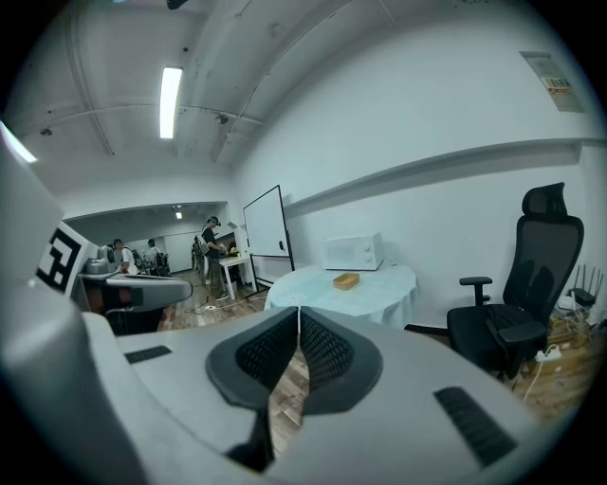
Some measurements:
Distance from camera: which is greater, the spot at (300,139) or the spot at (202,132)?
The spot at (202,132).
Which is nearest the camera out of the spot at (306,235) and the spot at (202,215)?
The spot at (306,235).
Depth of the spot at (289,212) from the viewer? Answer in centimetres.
About 200 cm.
